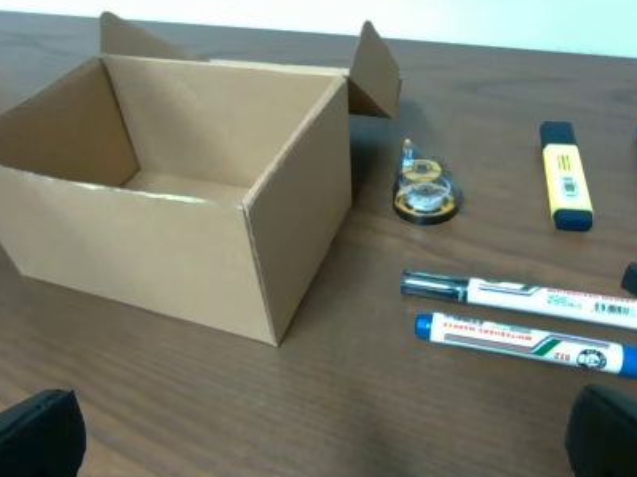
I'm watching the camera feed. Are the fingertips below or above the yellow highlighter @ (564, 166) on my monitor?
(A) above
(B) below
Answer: (B) below
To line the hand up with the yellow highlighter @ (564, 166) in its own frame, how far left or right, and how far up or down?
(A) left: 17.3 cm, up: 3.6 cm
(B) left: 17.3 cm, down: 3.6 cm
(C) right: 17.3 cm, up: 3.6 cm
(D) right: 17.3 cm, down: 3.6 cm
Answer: (D) right: 17.3 cm, down: 3.6 cm
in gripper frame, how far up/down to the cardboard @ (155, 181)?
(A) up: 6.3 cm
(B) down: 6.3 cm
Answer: (B) down: 6.3 cm
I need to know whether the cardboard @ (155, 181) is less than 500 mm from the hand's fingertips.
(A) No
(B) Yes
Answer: (B) Yes
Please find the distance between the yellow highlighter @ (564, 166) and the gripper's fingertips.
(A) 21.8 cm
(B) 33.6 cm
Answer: (B) 33.6 cm
